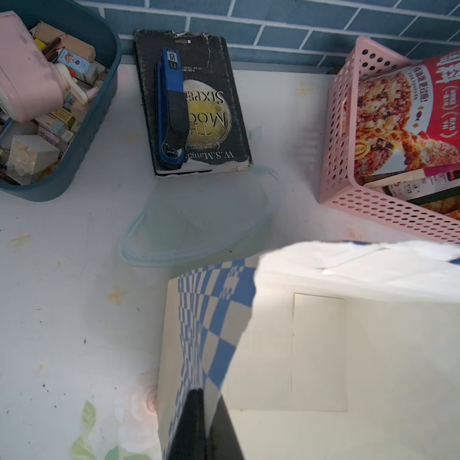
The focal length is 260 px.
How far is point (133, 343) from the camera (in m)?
0.326
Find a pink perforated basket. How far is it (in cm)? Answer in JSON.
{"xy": [372, 59], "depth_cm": 43.3}
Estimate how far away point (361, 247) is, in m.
0.114
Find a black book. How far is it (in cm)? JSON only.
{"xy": [218, 152], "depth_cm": 38.4}
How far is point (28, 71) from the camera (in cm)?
28.0
